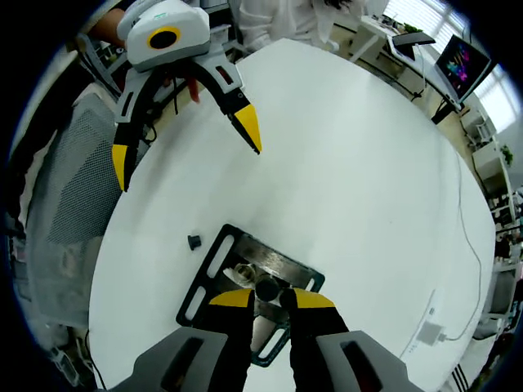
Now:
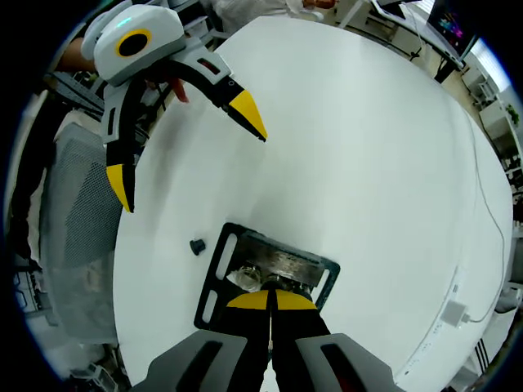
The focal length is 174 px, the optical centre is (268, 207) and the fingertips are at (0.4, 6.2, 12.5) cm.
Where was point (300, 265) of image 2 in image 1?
[292, 268]
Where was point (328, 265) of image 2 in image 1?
[314, 275]
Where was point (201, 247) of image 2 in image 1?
[197, 243]
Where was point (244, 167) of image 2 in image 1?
[243, 175]
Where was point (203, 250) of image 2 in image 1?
[199, 246]
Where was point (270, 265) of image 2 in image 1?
[266, 264]
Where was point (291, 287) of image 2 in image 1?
[281, 287]
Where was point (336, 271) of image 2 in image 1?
[320, 281]
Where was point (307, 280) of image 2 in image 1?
[297, 283]
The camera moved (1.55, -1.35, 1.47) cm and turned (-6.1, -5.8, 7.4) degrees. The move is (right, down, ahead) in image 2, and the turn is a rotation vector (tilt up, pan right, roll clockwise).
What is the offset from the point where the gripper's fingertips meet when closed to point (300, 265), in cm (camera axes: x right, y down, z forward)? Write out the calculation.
In image 1: (292, 268)
Lens distortion: small
Corrected for the turn = (292, 268) rotated by (6.1, 5.8, -7.4) degrees = (316, 244)
Shift in y = 244 - 265 = -21 px
Pixels from centre = 244 - 207 = 37 px
Depth = (focal length × move down - pixels from centre × move ahead) / shift = (174 × (-1.35) - 37 × 1.47) / (-21) = (-234.9 - 54.39) / (-21) = -289.29 / (-21) = 13.8 cm
Right of the camera ≈ 2.6 cm
Down from the camera ≈ 4.9 cm
Offset = (right, down, depth) - fingertips = (2.6, 4.9, 13.8) - (0.4, 6.2, 12.5) = (2.2, -1.3, 1.3) cm
Between the fingers? maybe
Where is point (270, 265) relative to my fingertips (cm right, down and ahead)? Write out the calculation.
In image 1: (266, 264)
Lens distortion: small
Corrected for the turn = (266, 264) rotated by (6.1, 5.8, -7.4) degrees = (289, 243)
Shift in y = 243 - 265 = -22 px
Pixels from centre = 243 - 207 = 36 px
Depth = (focal length × move down - pixels from centre × move ahead) / shift = (174 × (-1.35) - 36 × 1.47) / (-22) = (-234.9 - 52.92) / (-22) = -287.82 / (-22) = 13.1 cm
Right of the camera = (x - centre x) × depth / focal length = (270 - 268) × 13.1 / 174 = 0.2 cm
Down from the camera = (y - centre y) × depth / focal length = (265 - 207) × 13.1 / 174 = 4.4 cm
Offset = (right, down, depth) - fingertips = (0.2, 4.4, 13.1) - (0.4, 6.2, 12.5) = (-0.2, -1.8, 0.6) cm
Between the fingers? maybe
